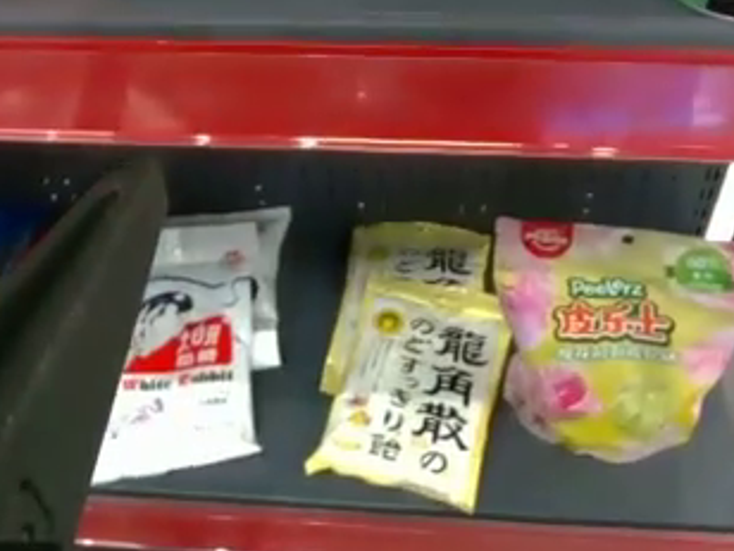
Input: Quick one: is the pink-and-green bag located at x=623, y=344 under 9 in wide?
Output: yes
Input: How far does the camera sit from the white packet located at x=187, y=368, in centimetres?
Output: 64.8 cm
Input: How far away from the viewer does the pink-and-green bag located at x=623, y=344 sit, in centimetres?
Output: 55.9 cm
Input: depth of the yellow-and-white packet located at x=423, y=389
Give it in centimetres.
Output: 64.5 cm
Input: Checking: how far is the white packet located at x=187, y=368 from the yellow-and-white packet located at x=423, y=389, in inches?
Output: 7.7 in
